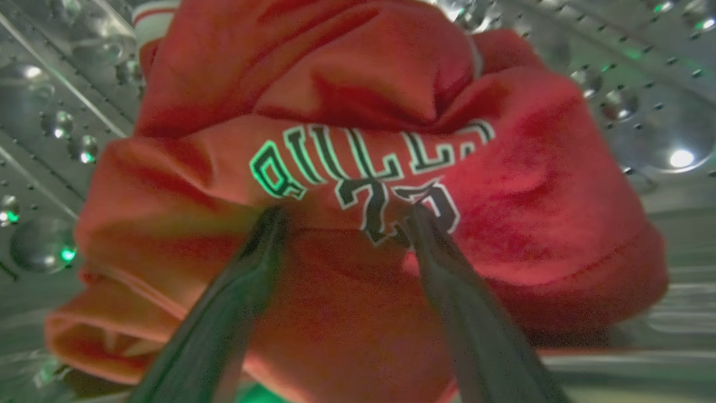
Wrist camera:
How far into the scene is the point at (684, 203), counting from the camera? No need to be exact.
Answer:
Its depth is about 0.27 m.
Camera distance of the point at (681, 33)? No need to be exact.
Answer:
Maybe 0.24 m.
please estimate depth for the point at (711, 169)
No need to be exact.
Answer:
Close to 0.25 m.
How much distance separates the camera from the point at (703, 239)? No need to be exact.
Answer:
Roughly 0.26 m.
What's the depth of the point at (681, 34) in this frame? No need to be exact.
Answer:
0.24 m.
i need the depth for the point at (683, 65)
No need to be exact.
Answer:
About 0.25 m.
